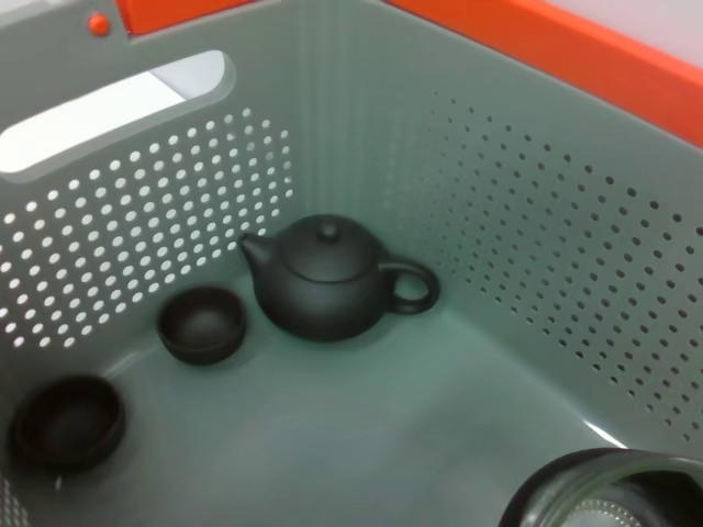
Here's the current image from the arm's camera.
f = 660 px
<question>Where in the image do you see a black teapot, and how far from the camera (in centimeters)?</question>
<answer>x=326, y=280, 36.0 centimetres</answer>
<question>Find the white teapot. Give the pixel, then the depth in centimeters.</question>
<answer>I don't see the white teapot anywhere in the frame.</answer>
